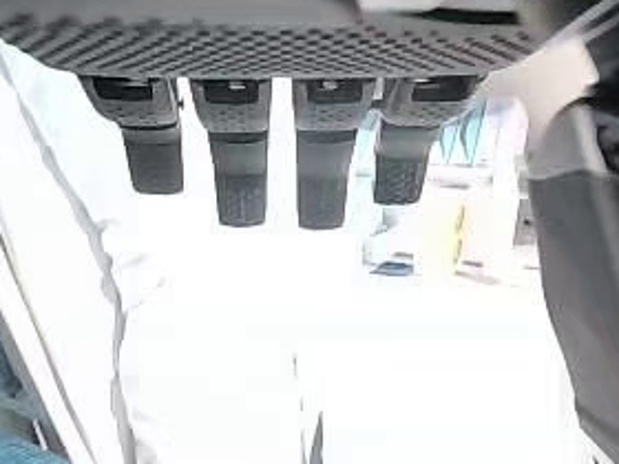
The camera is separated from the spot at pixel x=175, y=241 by 0.647 metres.
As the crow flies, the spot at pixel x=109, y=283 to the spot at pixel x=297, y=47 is 0.595 metres.
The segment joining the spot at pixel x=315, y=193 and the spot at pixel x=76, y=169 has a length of 0.446 metres.
